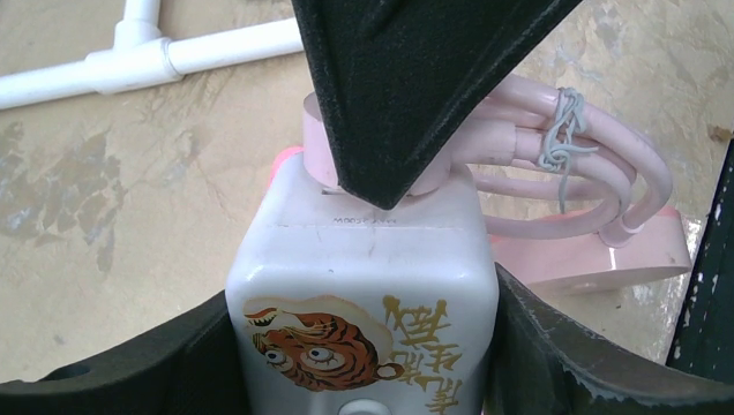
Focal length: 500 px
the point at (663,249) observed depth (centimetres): 19
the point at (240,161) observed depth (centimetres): 37
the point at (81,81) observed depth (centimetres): 40
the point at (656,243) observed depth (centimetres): 19
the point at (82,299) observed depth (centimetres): 37
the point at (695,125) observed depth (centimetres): 31
